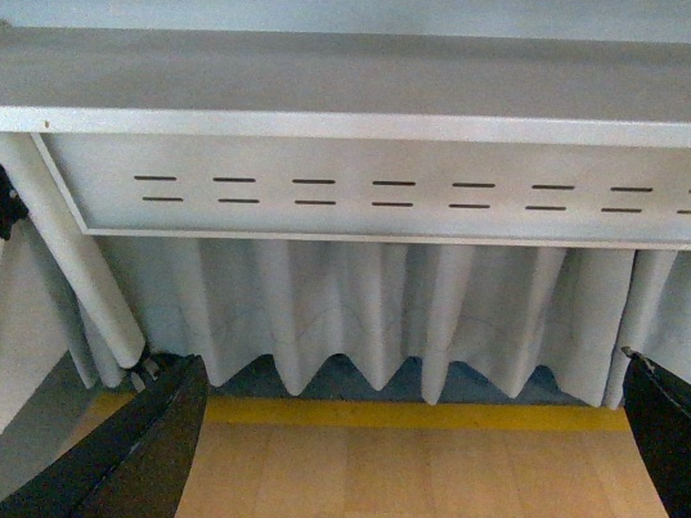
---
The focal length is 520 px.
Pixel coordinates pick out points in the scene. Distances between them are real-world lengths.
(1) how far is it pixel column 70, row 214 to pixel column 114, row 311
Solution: 0.170 m.
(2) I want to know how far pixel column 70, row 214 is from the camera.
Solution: 0.553 m.
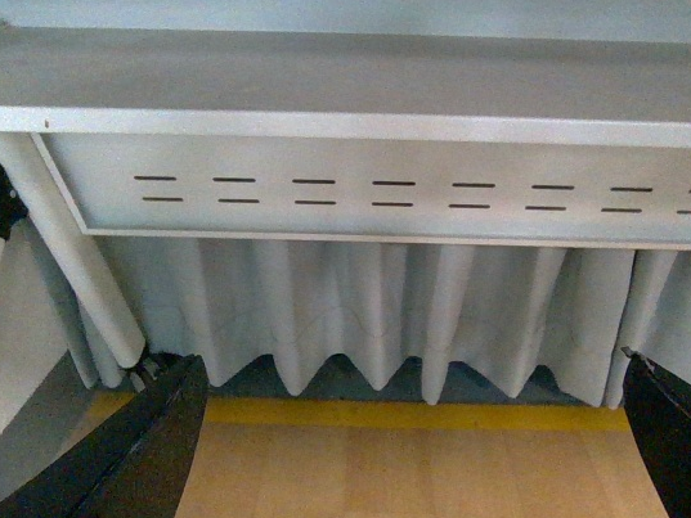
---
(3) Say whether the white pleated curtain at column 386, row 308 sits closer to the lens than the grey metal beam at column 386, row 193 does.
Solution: Nope.
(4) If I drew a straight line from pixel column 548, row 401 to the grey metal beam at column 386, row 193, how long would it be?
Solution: 0.492 m.
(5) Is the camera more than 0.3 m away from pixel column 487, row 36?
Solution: Yep.
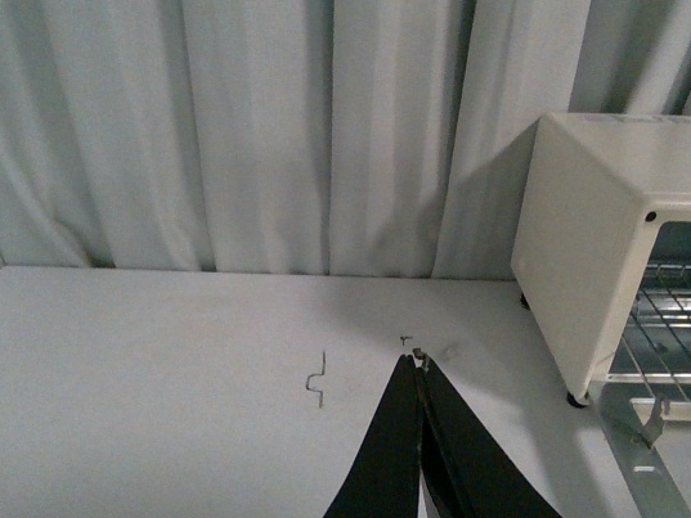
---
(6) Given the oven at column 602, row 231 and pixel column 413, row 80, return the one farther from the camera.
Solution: Pixel column 413, row 80.
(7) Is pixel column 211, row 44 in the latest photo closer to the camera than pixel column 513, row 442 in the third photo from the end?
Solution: Yep.
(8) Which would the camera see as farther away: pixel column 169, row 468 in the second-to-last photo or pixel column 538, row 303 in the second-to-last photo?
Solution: Pixel column 538, row 303 in the second-to-last photo.
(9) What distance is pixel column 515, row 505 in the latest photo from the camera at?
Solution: 0.063 m.
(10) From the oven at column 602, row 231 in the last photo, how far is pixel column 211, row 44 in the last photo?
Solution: 0.361 m.
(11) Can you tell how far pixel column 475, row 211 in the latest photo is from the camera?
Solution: 0.539 m.
